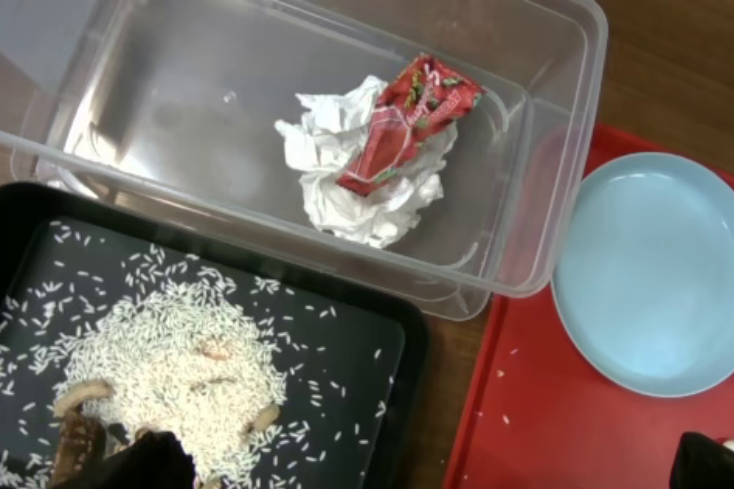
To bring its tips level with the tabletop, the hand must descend 0.253 m.
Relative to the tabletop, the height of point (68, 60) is 0.019 m.
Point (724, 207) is 0.016 m above the tabletop.
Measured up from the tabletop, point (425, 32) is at 0.024 m.
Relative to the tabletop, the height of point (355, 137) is 0.040 m.
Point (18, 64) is 0.052 m above the tabletop.
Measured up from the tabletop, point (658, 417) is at 0.000 m.
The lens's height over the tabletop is 0.350 m.
